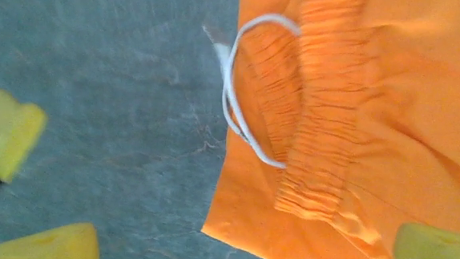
For a person standing where the camera is and facing the same way, which hand, right or left, is nearer to the gathered waistband at column 322, row 107? Answer: right
If this photo were mirrored by mistake, on which side of the gathered waistband at column 322, row 107 would the white drawstring at column 235, row 107 appear, right or left? Answer: right
